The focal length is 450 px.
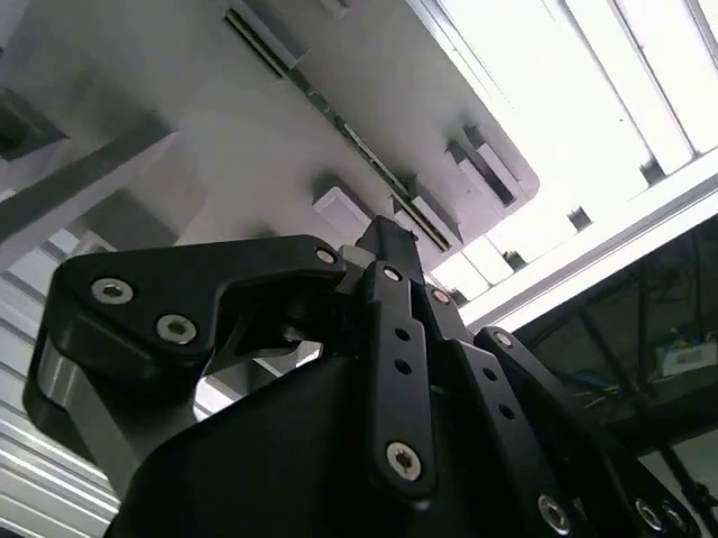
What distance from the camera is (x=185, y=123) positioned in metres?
0.210

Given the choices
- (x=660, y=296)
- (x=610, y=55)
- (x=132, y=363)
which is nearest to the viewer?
(x=132, y=363)

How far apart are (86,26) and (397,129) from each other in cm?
14.3

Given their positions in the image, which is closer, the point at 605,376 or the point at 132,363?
the point at 132,363

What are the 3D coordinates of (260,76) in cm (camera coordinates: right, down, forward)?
(-4.3, -8.5, 19.8)

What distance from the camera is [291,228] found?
236 mm

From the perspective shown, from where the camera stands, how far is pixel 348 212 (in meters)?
0.220

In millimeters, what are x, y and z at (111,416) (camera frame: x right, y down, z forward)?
(-38, 23, 67)

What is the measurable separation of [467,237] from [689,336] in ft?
4.359

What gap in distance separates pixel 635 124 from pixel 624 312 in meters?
1.178

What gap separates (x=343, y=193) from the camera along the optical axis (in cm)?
21.4

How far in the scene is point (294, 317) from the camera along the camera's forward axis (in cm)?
11.1

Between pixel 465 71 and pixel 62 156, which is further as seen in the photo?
pixel 62 156

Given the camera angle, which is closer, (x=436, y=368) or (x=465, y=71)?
(x=436, y=368)

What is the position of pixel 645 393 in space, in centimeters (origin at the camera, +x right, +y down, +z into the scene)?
(88.7, 39.5, 135.3)

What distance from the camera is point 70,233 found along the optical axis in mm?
251

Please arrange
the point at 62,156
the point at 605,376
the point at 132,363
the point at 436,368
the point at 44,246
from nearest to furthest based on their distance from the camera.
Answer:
1. the point at 132,363
2. the point at 436,368
3. the point at 62,156
4. the point at 44,246
5. the point at 605,376

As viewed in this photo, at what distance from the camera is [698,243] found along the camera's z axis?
3.627ft

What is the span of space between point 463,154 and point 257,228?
0.112m

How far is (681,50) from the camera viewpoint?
0.631ft

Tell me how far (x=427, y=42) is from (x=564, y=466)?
6.62 inches

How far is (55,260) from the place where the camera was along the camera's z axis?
26.4cm

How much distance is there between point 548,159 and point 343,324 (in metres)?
0.160
